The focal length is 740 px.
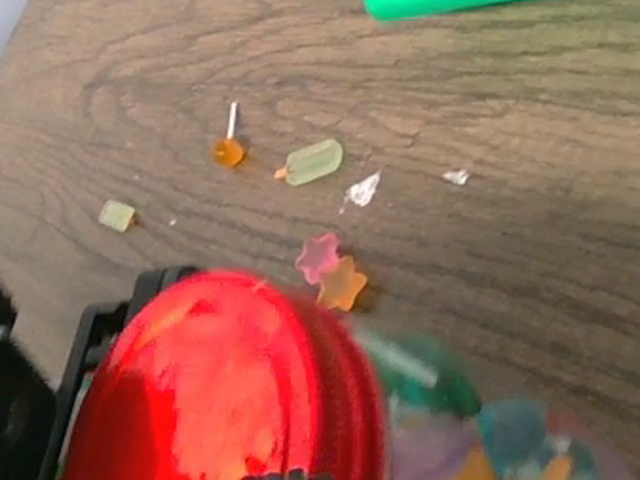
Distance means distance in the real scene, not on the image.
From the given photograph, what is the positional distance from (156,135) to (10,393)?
0.990 ft

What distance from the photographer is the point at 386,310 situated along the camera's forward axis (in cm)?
27.1

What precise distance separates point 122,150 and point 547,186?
0.915 ft

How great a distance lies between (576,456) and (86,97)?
43.6 cm

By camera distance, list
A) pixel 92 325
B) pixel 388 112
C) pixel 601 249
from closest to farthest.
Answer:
pixel 92 325
pixel 601 249
pixel 388 112

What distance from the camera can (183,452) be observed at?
11.5 centimetres

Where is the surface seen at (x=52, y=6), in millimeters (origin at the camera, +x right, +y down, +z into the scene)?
(-229, -200, 620)

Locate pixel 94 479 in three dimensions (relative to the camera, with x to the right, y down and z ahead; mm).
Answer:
(-39, 42, 125)

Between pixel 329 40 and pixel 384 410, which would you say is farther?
pixel 329 40

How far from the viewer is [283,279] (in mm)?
311

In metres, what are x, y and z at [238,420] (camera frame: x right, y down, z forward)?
(-0.012, 0.027, 0.110)

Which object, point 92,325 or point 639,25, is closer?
point 92,325

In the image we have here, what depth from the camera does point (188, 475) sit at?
0.112 meters

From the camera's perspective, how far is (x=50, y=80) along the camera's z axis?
22.18 inches

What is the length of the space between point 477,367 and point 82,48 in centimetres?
42.2

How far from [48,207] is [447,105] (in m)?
0.302

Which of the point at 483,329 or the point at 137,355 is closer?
the point at 137,355

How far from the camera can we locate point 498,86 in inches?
10.90

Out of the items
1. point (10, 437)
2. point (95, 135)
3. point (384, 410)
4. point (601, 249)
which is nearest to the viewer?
point (384, 410)

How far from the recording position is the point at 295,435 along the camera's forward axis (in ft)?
0.334

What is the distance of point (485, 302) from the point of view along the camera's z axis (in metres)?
0.247

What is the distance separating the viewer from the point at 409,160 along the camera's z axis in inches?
11.48

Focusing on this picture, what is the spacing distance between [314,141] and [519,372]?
5.82 inches
